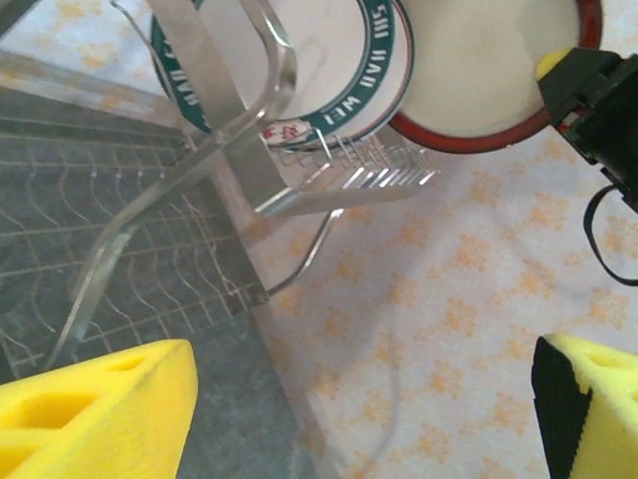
Q: In the frame, is the dish rack at (381,178) right or left of the jaws?
A: right
Q: Would the fingertips go beyond being level with the dish rack at (381,178) if the gripper moved 58 centimeters the way it points? (yes/no)
A: yes
